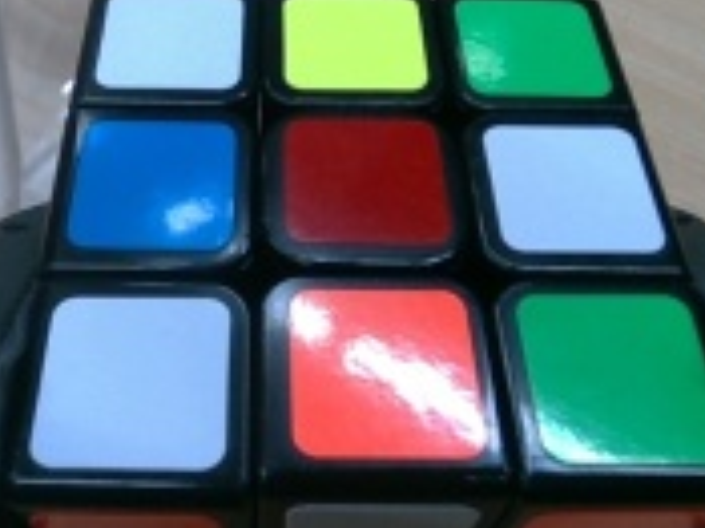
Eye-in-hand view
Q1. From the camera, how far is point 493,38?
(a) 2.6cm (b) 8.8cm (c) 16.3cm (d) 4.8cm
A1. b

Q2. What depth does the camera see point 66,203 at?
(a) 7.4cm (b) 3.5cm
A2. a

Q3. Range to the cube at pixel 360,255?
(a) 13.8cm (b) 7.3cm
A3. b

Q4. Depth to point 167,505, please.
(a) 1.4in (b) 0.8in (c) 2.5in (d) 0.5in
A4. c

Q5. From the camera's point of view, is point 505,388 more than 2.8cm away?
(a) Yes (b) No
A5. a

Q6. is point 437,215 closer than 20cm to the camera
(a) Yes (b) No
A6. a

